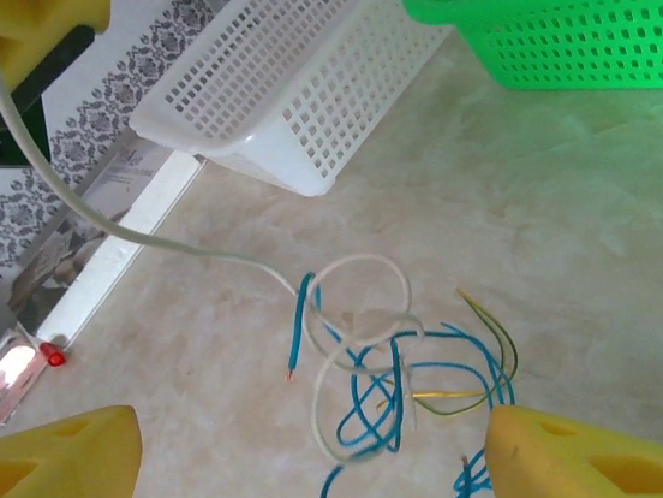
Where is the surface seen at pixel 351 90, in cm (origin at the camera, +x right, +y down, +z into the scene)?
(1.5, -12.1, 36.2)

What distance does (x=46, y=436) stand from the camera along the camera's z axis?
0.242 ft

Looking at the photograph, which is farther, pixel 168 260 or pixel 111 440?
pixel 168 260

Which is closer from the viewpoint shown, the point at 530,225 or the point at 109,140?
the point at 530,225

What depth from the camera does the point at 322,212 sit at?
393mm

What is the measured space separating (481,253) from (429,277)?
0.034 meters

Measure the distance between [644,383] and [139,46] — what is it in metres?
0.779

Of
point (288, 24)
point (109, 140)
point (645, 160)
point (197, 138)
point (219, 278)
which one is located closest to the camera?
point (645, 160)

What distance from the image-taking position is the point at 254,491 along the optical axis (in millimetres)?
274

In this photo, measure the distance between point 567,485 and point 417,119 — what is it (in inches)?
14.12

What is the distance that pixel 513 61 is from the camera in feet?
1.028

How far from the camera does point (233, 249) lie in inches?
16.98

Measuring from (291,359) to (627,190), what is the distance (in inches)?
8.77

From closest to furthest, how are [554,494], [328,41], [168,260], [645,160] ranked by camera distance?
[554,494] → [645,160] → [328,41] → [168,260]

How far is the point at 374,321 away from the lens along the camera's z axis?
0.983 ft

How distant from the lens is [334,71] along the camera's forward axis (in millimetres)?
339

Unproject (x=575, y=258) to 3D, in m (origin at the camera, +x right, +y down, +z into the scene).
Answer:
(0.129, 0.005, 0.254)

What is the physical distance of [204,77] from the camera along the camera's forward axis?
0.515 m

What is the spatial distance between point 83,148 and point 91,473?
28.72 inches

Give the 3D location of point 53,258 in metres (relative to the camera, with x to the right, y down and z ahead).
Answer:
(-0.339, 0.011, 0.558)

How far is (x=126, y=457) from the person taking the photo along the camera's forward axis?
0.281 feet

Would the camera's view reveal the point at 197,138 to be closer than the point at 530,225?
No

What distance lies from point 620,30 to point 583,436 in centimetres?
24.7
